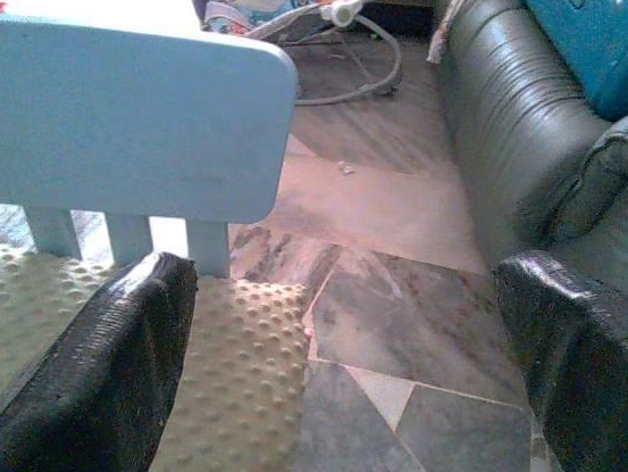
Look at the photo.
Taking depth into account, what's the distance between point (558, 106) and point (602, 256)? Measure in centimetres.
about 26.3 centimetres

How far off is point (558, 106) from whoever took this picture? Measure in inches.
about 29.3 inches

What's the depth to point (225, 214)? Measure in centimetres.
about 48.5 centimetres

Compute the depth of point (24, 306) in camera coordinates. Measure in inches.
about 17.7 inches

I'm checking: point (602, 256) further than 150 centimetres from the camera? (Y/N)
N

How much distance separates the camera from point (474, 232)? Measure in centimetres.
about 111.9 centimetres

